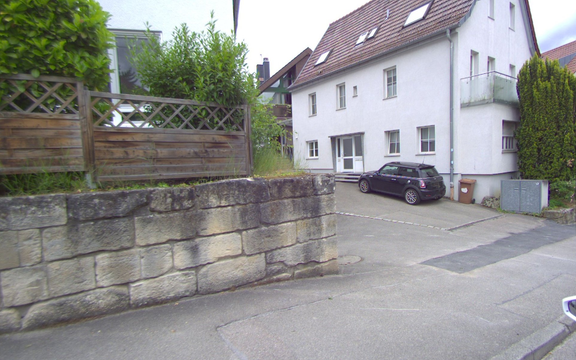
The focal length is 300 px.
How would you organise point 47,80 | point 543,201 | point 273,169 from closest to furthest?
point 47,80 → point 273,169 → point 543,201

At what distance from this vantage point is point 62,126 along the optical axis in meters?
2.91

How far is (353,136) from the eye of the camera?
16.6 meters

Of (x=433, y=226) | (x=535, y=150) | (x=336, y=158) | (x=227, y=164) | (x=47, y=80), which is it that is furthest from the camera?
(x=336, y=158)

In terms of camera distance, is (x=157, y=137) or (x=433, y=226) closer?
(x=157, y=137)

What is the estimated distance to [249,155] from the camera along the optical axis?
14.0ft

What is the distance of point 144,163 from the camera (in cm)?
327

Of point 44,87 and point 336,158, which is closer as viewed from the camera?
point 44,87

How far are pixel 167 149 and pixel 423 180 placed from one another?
996 centimetres

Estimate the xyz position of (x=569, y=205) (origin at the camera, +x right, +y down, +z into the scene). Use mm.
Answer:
(9968, 864, 10400)

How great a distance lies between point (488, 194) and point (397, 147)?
4.11 metres

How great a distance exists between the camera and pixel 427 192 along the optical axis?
11.1 meters

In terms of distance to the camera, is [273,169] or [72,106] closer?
[72,106]

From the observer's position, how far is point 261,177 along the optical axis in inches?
141

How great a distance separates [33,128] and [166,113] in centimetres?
134

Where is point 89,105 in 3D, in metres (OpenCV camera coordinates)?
(-2.14, -0.77, 3.21)

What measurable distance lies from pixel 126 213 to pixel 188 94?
170 centimetres

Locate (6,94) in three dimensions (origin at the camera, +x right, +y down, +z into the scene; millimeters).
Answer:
(-2608, -761, 2767)

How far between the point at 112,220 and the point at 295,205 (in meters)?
2.02

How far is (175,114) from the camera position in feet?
11.8

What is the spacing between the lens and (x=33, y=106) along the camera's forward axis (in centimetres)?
322

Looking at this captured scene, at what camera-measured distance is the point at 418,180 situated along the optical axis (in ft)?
36.1

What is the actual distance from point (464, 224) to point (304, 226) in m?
6.56
